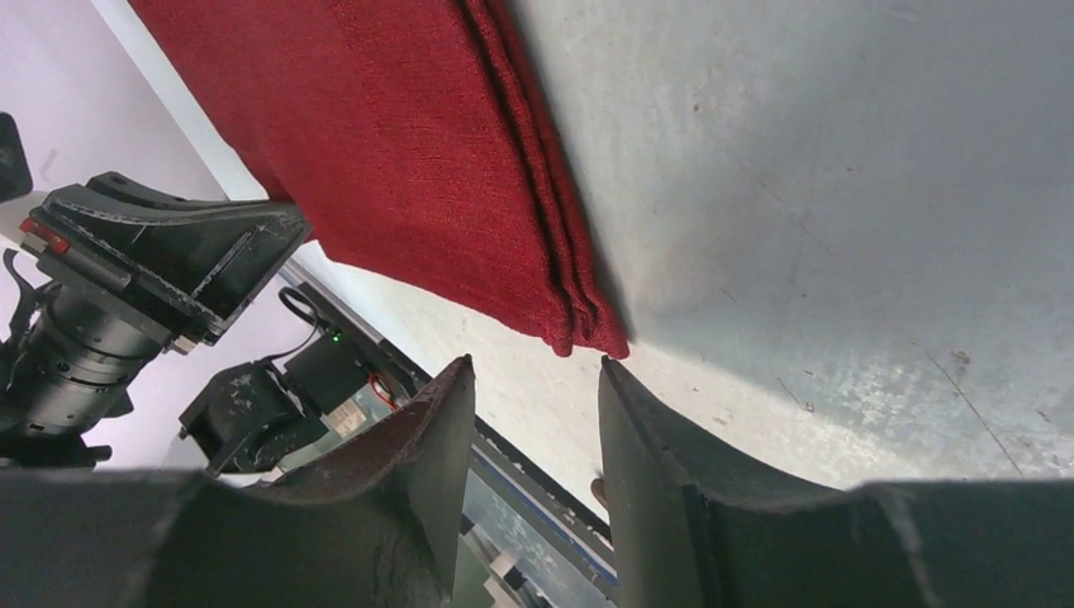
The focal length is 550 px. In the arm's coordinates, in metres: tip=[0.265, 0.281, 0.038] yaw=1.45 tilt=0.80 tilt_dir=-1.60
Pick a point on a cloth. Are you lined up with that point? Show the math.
Cloth: at (370, 98)
Where the gripper would land if lowered straight down: (575, 331)
Offset right in the image ~ -0.086 m
Offset up in the image ~ 0.034 m
Image right, in the arm's axes = (cos(yaw), sin(yaw)) = (cos(1.45), sin(1.45)) = (0.121, 0.993)
Image up, in the arm's axes = (-sin(yaw), cos(yaw)) = (-0.993, 0.121)
Move = offset right * image right + offset up * image up = -0.086 * (0.121, 0.993) + 0.034 * (-0.993, 0.121) = (-0.044, -0.081) m
Goal = tip + move = (0.265, 0.281) + (-0.044, -0.081) = (0.221, 0.200) m
Distance to move = sqrt((-0.044)**2 + (-0.081)**2) = 0.092 m
Lined up (within 0.02 m)? 0.092 >= 0.02, so no
